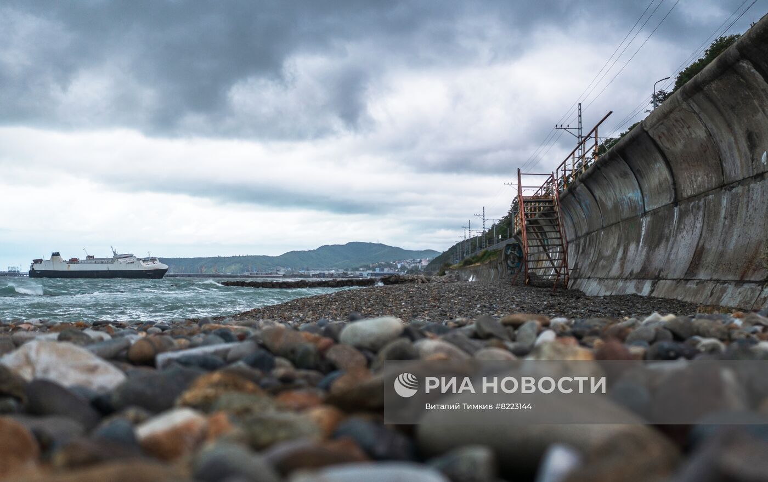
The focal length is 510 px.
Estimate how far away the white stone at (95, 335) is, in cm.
382.4
